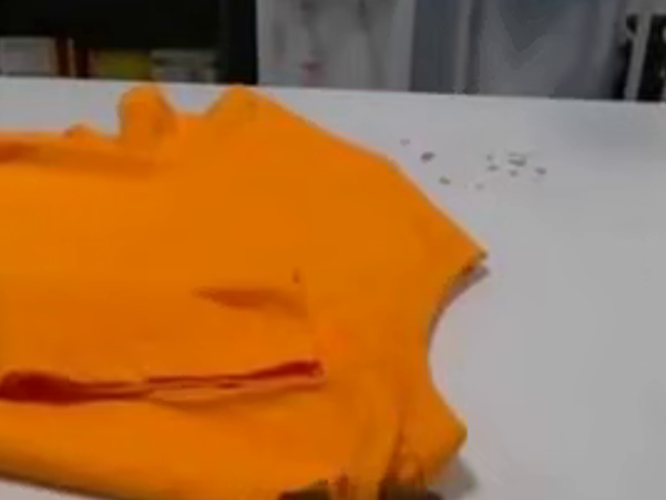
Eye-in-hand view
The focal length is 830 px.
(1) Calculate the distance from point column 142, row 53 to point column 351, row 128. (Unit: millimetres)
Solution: I get 1461 millimetres.
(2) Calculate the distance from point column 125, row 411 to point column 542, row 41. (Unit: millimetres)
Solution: I get 1753 millimetres.
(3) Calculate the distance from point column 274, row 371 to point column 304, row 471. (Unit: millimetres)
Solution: I get 40 millimetres.
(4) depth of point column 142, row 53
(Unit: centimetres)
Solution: Around 191 centimetres.
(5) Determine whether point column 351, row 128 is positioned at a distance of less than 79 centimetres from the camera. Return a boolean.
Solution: True
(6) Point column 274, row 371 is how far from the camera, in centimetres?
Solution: 28 centimetres, roughly.
